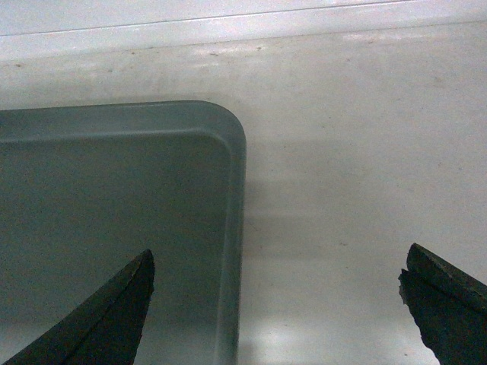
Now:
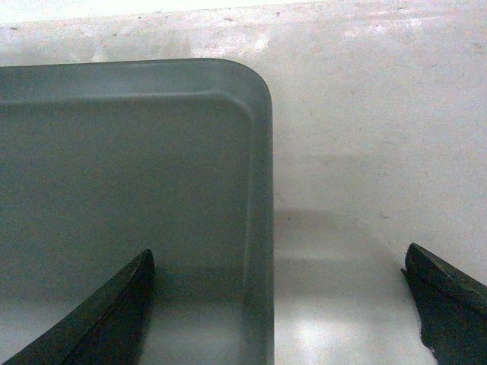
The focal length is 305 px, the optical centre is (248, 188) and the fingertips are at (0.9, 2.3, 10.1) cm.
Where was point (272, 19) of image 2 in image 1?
[253, 54]
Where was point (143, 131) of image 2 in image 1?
[134, 166]
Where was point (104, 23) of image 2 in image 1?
[101, 59]
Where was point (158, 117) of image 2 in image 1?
[147, 152]
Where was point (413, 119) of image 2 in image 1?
[377, 151]
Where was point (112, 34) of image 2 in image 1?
[108, 70]
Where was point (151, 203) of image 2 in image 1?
[141, 228]
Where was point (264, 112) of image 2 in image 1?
[240, 148]
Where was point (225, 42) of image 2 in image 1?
[210, 77]
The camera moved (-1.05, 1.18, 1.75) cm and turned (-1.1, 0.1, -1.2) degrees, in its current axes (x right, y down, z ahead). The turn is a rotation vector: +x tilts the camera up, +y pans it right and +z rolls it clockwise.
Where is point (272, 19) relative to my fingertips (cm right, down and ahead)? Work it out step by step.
In image 1: (253, 54)
Lens distortion: small
With the camera's turn undone = (253, 54) rotated by (1.1, -0.1, 1.2) degrees = (255, 47)
Parallax in y = 47 - 19 = 28 px
Pixels from centre = 47 - 188 = -141 px
Depth = (focal length * move down - pixels from centre * move ahead) / parallax = (305 * 1.18 - (-141) * 1.75) / 28 = (359.9 - (-246.75)) / 28 = 606.65 / 28 = 21.7 cm
Right of the camera = (x - centre x) * depth / focal length = (272 - 248) * 21.7 / 305 = 1.7 cm
Down from the camera = (y - centre y) * depth / focal length = (19 - 188) * 21.7 / 305 = -12.0 cm
Offset = (right, down, depth) - fingertips = (1.7, -12.0, 21.7) - (0.9, 2.3, 10.1) = (0.8, -14.3, 11.6) cm
Is that point where the fingertips would close? no
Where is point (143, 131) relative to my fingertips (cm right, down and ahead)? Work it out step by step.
In image 1: (134, 166)
Lens distortion: small
With the camera's turn undone = (134, 166) rotated by (1.1, -0.1, 1.2) degrees = (134, 158)
Parallax in y = 158 - 131 = 27 px
Pixels from centre = 158 - 188 = -30 px
Depth = (focal length * move down - pixels from centre * move ahead) / parallax = (305 * 1.18 - (-30) * 1.75) / 27 = (359.9 - (-52.5)) / 27 = 412.4 / 27 = 15.3 cm
Right of the camera = (x - centre x) * depth / focal length = (143 - 248) * 15.3 / 305 = -5.3 cm
Down from the camera = (y - centre y) * depth / focal length = (131 - 188) * 15.3 / 305 = -2.9 cm
Offset = (right, down, depth) - fingertips = (-5.3, -2.9, 15.3) - (0.9, 2.3, 10.1) = (-6.2, -5.2, 5.2) cm
Is that point where the fingertips would close? no
